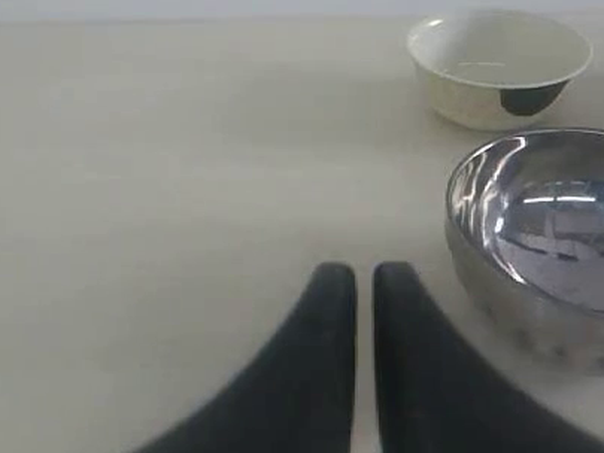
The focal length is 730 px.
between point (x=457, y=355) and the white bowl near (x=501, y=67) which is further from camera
The white bowl near (x=501, y=67).

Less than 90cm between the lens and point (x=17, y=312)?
Yes.

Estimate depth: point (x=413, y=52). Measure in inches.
Approximately 19.0in.

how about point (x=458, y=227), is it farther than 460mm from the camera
No.

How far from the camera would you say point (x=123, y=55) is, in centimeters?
Approximately 59.9cm.

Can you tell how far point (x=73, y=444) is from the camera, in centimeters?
Approximately 31.5cm.

